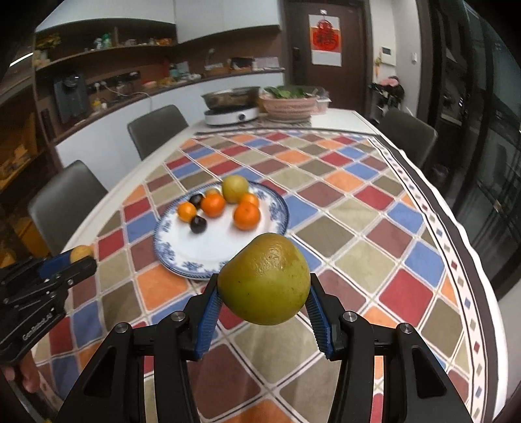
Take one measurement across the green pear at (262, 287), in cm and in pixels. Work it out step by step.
True span ≈ 4.5 cm
Edges: (234, 313), (300, 252)
Span in pixels = sqrt((300 - 234)^2 + (313 - 252)^2) = 90 px
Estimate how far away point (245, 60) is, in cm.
153.8
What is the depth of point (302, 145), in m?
0.530
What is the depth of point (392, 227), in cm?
27.7
